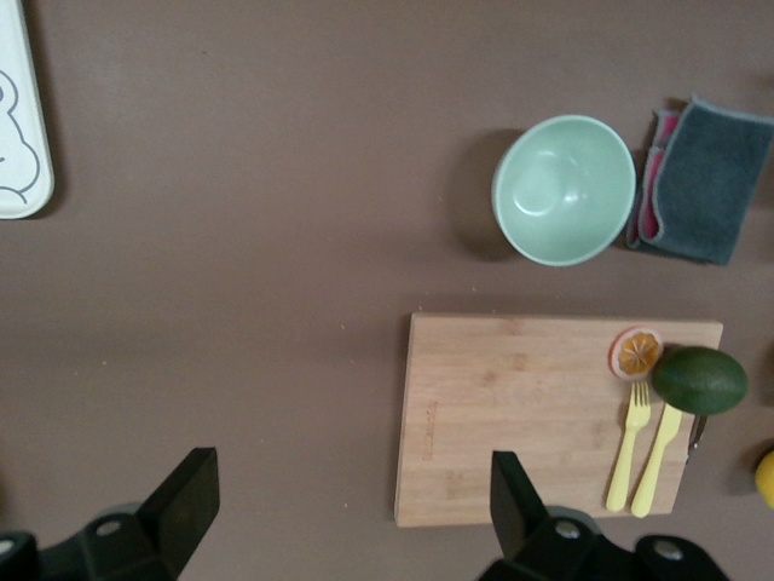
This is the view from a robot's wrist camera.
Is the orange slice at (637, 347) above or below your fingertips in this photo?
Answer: above
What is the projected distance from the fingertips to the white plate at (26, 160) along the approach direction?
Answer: approximately 222 millimeters
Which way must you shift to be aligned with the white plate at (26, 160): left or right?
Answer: left
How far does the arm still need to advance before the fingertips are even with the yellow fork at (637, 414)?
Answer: approximately 309 millimeters
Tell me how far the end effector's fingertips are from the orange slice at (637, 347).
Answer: approximately 402 millimeters
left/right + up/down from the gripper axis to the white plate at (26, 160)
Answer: 274 millimeters left, 139 millimeters up
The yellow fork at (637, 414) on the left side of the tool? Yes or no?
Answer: no
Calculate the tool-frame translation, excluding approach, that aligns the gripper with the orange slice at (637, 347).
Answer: 264 millimeters right, 32 millimeters down
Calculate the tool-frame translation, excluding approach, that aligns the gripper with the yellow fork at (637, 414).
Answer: 273 millimeters right, 105 millimeters down
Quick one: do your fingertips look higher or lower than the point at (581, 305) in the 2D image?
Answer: lower
